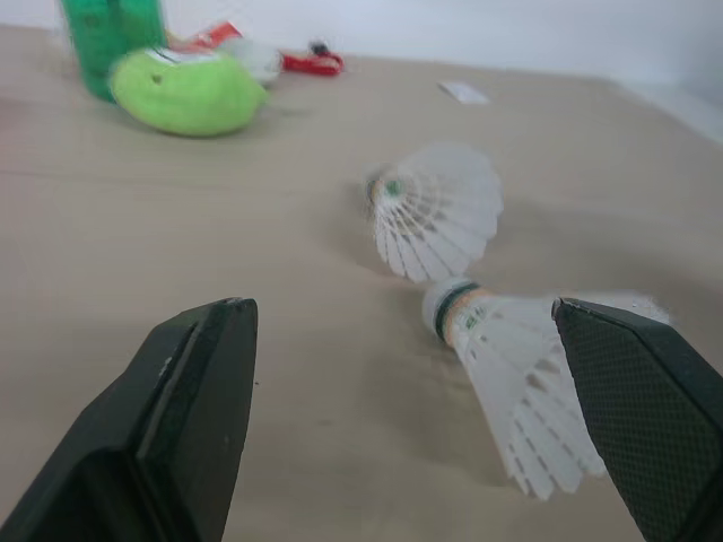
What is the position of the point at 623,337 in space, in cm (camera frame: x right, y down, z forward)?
(4.5, 1.1, 7.7)

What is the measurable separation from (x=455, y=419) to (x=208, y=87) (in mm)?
277

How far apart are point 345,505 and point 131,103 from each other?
1.031 feet

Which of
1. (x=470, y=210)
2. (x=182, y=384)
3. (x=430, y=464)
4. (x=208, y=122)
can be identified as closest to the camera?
(x=182, y=384)

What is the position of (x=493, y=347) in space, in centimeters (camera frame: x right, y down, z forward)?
(4.5, 2.6, 15.5)

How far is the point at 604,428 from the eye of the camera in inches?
3.24

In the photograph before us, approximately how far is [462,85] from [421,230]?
0.37m

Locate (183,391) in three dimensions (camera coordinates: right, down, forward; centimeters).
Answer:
(-2.5, 1.7, 6.2)

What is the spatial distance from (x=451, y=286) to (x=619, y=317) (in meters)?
0.11

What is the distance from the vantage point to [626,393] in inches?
2.97

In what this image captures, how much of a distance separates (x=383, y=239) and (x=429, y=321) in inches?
2.33

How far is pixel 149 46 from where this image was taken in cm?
36.3

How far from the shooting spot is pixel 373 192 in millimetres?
254

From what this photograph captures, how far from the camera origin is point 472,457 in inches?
5.75

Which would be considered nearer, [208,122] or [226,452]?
[226,452]

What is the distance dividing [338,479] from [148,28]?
0.38 metres

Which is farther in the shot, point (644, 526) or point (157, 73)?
point (157, 73)

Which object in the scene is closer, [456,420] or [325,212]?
[456,420]

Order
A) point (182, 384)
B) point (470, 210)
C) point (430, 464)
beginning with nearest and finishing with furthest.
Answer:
point (182, 384) < point (430, 464) < point (470, 210)

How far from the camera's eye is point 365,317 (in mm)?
200

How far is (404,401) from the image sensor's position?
16.5 centimetres

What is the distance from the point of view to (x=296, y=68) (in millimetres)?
509

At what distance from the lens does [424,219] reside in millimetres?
228
